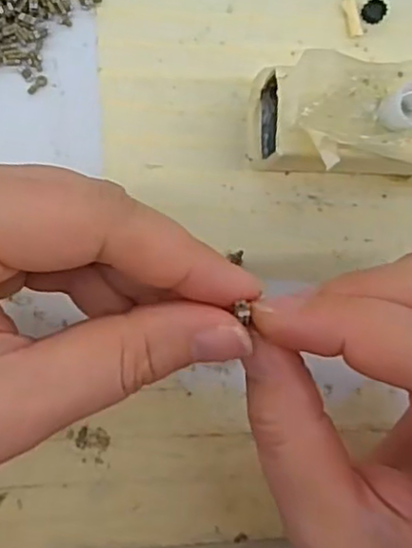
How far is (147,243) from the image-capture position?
0.146 m

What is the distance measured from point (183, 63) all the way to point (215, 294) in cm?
11.0

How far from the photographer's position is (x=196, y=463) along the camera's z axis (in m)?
0.234

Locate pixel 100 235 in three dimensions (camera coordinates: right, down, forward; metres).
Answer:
(-0.023, -0.009, 0.141)

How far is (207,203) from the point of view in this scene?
233 mm

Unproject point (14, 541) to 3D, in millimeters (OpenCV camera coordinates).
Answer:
(-61, 83, 224)

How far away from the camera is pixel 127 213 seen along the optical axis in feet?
0.473

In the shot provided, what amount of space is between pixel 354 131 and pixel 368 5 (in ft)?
0.213

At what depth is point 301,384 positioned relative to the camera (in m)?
0.166

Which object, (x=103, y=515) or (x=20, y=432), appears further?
(x=103, y=515)

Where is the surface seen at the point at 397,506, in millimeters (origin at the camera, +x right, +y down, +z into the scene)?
(45, 54, 173)

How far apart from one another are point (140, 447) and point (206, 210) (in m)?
0.082

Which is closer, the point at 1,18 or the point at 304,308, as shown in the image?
the point at 304,308

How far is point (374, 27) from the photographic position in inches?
9.48

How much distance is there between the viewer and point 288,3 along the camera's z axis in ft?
0.775

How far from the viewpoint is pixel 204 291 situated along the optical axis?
0.509 ft

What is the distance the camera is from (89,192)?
14.1 centimetres

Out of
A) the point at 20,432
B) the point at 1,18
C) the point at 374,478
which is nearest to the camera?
the point at 20,432

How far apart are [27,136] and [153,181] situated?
0.156 feet

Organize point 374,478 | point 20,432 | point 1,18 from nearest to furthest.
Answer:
1. point 20,432
2. point 374,478
3. point 1,18

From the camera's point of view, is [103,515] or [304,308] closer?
[304,308]

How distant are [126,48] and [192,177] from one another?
0.053 m

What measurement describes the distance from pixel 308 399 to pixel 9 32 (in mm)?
155
